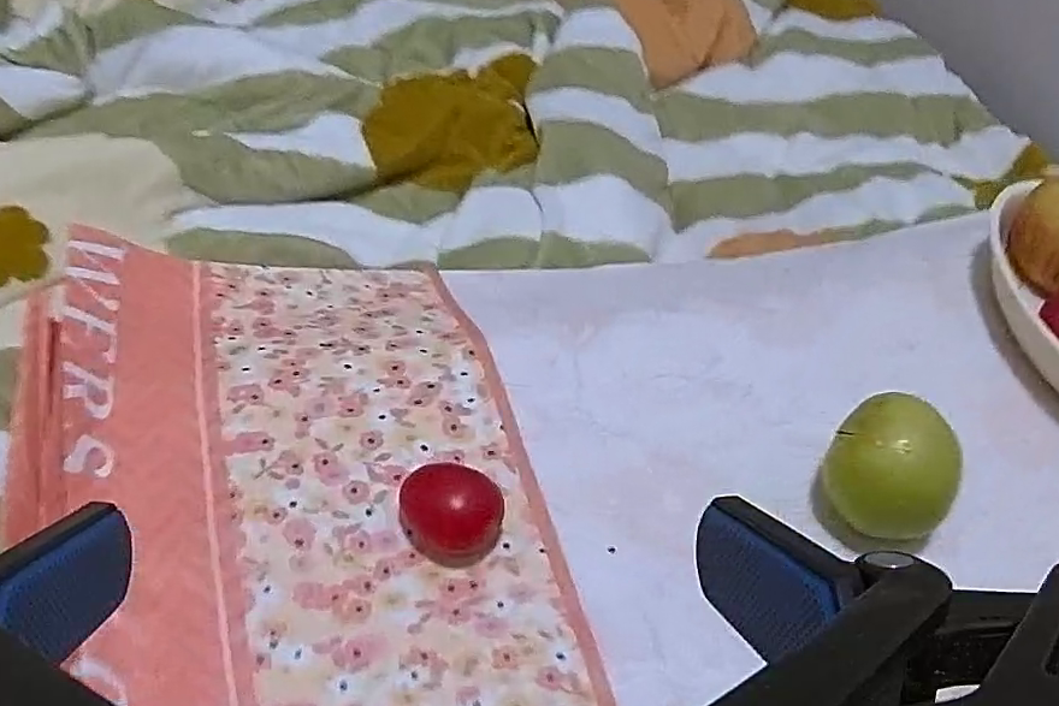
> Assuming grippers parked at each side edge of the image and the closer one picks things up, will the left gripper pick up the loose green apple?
No
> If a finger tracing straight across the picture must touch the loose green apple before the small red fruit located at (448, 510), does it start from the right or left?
Right
